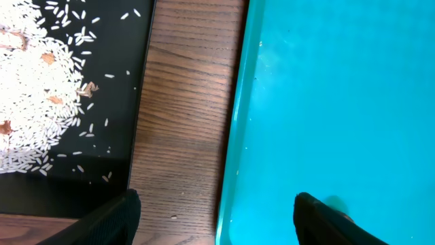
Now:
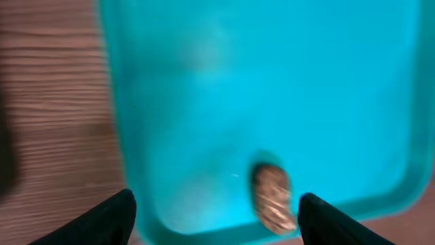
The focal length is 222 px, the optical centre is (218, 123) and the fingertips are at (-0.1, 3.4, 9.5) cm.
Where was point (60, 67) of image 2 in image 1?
[189, 85]
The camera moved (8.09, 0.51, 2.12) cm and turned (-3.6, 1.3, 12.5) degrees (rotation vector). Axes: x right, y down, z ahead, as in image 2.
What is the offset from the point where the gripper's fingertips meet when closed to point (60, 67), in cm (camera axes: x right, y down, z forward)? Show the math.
Same point in image 1: (189, 85)
Lens distortion: small
Without the rotation = (189, 85) rotated by (3.6, -1.3, -12.5) degrees = (174, 78)
Parallax in x = 174 - 60 = 114 px
Pixels from centre = 174 - 218 = -44 px
Depth = (focal length * move right - pixels from centre * move ahead) / parallax = (222 * 8.09 - (-44) * 2.12) / 114 = (1795.98 - (-93.28)) / 114 = 1889.26 / 114 = 16.6 cm
Right of the camera: about -12.0 cm
Down from the camera: about -4.3 cm
From the fingertips = (right, down, depth) - fingertips = (-12.0, -4.3, 16.6) - (-0.1, 3.4, 9.5) = (-11.9, -7.7, 7.1) cm
Is that point where the fingertips would close? no
